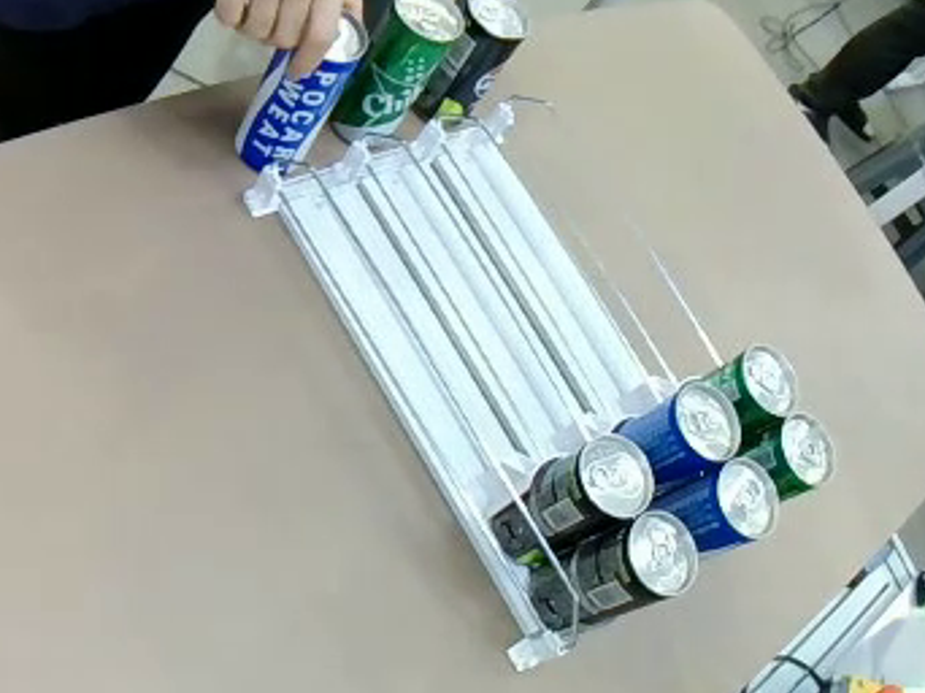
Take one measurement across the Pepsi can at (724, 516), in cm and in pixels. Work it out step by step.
True size ≈ 4.5 cm
Opposite edges: (704, 476), (737, 542)
Apparent size = √((737 - 704)² + (542 - 476)²) = 74 px
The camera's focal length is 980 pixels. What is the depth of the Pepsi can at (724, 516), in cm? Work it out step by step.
Distance from the camera = focal length · true size / apparent size = 980 · 4.5 / 74 = 59.6 cm
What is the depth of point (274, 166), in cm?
67.0
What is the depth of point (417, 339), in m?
0.681
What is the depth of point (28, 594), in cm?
52.9
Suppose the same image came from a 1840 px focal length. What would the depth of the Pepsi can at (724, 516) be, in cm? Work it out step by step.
Distance from the camera = focal length · true size / apparent size = 1840 · 4.5 / 74 = 111.9 cm
